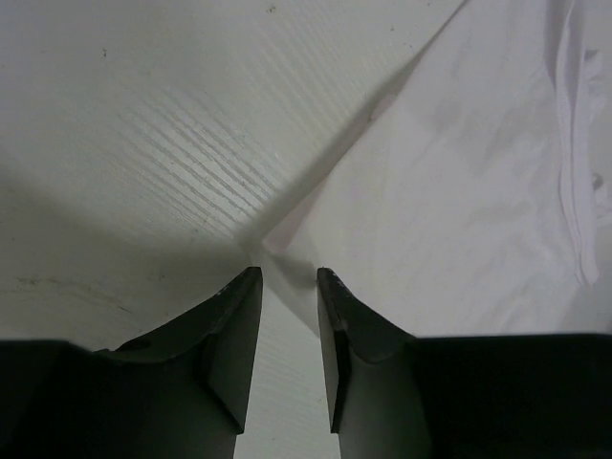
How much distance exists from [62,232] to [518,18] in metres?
0.28

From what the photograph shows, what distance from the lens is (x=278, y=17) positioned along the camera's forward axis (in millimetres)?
139

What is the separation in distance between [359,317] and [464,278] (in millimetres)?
198

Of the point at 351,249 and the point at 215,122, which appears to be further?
the point at 351,249

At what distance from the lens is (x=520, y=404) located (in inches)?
1.19

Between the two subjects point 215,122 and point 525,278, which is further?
point 525,278

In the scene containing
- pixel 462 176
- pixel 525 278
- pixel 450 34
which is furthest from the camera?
pixel 525 278

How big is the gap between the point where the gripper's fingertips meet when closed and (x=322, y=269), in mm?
16

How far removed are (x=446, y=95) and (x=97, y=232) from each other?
0.19 metres

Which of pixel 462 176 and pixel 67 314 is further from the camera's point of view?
pixel 462 176

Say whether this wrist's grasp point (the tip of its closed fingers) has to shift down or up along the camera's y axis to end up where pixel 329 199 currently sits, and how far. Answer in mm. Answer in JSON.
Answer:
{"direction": "up", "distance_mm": 33}

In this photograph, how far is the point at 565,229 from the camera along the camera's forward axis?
356 millimetres

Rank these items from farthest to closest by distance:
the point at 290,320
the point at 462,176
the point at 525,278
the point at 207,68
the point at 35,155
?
the point at 525,278 > the point at 462,176 > the point at 290,320 > the point at 207,68 > the point at 35,155

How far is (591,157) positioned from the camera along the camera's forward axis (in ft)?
1.17

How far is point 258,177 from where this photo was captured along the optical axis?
14.8 cm

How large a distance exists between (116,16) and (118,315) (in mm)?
94

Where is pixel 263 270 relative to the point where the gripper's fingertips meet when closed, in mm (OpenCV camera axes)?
(-10, -2, 10)

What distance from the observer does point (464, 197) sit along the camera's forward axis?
0.24 metres

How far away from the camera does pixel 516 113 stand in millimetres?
257

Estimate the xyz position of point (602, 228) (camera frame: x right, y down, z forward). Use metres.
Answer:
(0.349, -0.008, 0.424)

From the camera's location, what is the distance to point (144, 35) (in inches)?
4.51

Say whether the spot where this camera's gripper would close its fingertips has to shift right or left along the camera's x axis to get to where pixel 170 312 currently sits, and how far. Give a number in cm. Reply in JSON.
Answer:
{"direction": "left", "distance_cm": 4.3}

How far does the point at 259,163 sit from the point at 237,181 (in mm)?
12

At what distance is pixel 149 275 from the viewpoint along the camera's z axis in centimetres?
13.1

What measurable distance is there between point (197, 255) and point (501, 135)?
22.1 cm

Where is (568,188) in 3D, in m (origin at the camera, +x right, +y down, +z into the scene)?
(0.248, -0.042, 0.339)

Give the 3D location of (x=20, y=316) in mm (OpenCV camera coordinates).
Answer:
(-84, 24, 111)
